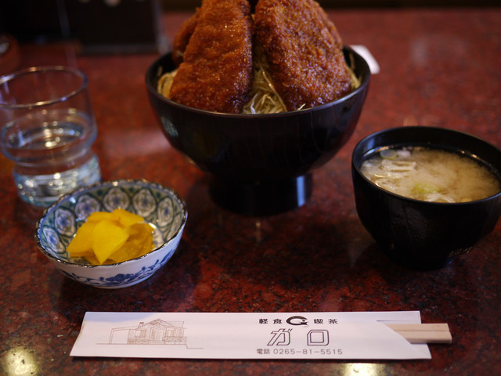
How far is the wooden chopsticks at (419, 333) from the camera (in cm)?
23.2
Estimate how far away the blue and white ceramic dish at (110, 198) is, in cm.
29.3
